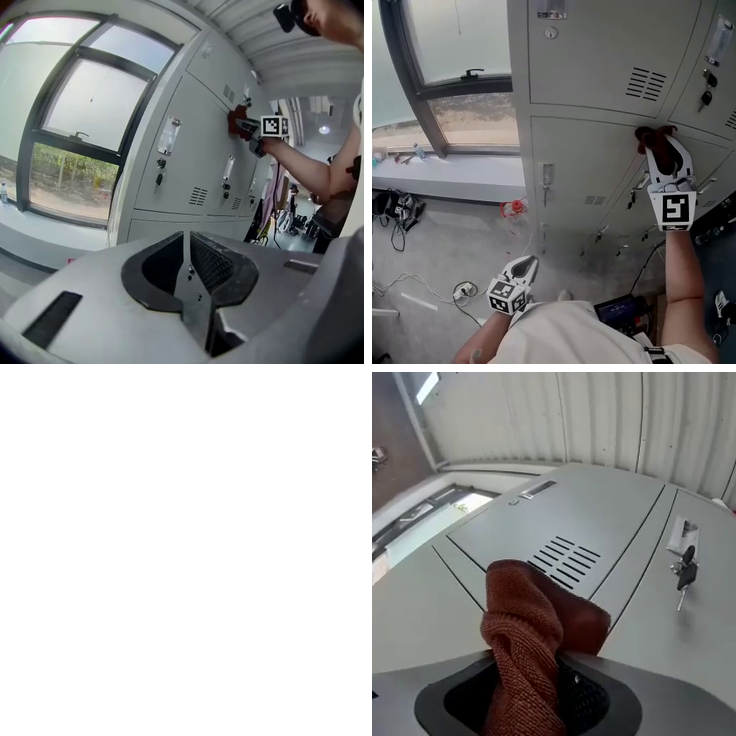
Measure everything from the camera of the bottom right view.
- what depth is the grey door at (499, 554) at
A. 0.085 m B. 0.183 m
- B
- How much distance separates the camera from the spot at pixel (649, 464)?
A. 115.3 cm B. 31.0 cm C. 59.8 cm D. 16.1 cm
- A
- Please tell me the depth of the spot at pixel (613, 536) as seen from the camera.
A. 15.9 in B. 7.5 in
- B
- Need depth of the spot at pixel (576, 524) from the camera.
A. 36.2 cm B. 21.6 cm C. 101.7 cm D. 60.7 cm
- B
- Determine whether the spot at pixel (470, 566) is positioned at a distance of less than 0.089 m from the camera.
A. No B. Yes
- A
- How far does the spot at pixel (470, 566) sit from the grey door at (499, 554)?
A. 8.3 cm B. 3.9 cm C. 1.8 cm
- B
